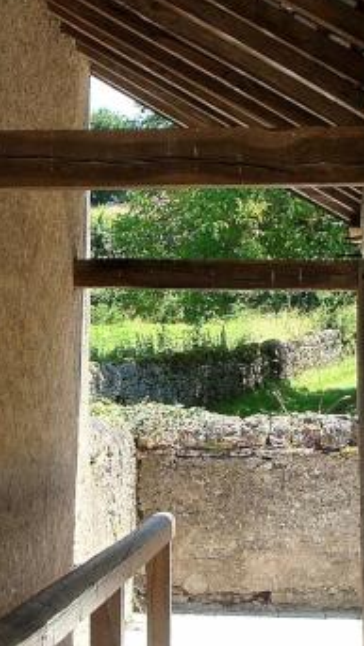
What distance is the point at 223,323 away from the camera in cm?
2285

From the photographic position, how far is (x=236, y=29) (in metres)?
4.94

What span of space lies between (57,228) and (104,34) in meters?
1.11

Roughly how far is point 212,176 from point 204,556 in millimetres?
6271

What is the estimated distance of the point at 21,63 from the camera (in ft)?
20.7

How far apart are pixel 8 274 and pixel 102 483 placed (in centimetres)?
320

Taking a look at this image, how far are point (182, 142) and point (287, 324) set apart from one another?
17947 mm

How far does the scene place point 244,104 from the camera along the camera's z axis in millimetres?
6394

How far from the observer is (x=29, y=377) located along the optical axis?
6.56 meters

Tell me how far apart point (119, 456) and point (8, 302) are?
3869mm

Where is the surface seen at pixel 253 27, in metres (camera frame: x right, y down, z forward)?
(0.26, -1.08, 4.95)

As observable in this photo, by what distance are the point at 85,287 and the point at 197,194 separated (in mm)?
16058

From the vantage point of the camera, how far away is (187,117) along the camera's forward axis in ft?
26.4

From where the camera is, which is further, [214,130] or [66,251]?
[66,251]

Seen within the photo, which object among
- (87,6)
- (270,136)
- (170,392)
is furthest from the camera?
(170,392)

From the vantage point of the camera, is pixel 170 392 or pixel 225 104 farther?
pixel 170 392

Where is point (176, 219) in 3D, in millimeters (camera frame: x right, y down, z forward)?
(-102, -1879, 24710)

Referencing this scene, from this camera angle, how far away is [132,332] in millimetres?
22433

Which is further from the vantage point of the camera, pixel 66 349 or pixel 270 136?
pixel 66 349

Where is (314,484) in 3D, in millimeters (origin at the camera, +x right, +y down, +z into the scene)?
(989, 1214, 10269)

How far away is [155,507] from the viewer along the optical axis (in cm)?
1038

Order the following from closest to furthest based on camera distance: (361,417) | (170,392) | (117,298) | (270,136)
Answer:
(270,136) → (361,417) → (170,392) → (117,298)

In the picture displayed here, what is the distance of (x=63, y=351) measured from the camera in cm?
749
